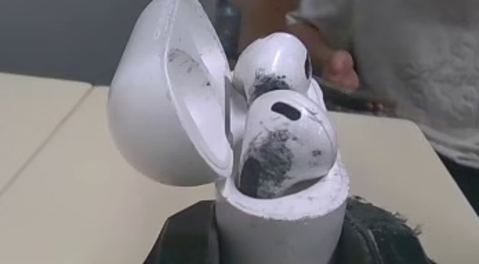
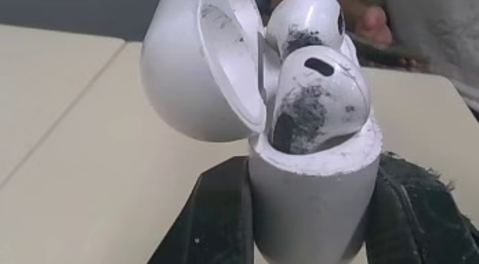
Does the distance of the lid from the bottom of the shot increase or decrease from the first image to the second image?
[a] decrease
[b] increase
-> b
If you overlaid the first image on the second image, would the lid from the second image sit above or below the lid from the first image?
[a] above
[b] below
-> a
